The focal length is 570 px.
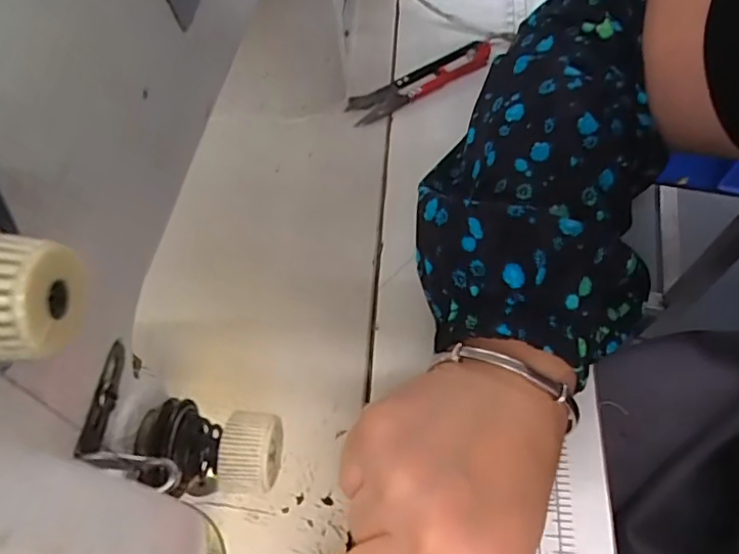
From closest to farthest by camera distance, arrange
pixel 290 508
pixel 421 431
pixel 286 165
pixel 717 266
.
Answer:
pixel 421 431 → pixel 290 508 → pixel 286 165 → pixel 717 266

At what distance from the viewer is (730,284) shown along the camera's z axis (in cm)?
111.8

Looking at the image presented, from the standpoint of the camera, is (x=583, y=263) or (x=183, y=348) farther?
(x=183, y=348)

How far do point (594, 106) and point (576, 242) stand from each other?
0.079 m

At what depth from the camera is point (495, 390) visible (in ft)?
0.705

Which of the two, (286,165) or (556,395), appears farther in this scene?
(286,165)

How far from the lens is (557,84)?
0.878ft

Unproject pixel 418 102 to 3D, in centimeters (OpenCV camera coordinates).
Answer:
(3.2, -11.2, 36.3)

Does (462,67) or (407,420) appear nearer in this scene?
(407,420)

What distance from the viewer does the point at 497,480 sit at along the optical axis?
0.196 metres

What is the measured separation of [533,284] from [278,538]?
0.511 feet

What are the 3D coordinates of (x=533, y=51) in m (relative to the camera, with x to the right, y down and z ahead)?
(0.084, -0.116, 0.288)

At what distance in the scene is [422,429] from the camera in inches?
7.88

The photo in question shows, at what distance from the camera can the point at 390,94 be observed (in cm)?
36.3

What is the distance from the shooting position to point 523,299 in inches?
8.99

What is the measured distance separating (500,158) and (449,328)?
0.089 metres

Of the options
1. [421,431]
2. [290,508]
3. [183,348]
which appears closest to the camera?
[421,431]

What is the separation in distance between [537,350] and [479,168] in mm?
107

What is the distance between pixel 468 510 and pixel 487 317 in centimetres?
7.6

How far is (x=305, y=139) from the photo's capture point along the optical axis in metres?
0.351

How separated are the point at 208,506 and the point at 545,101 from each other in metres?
0.245

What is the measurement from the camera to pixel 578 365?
22.5 cm

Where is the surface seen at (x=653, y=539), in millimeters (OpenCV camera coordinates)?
(195, 180, 380)
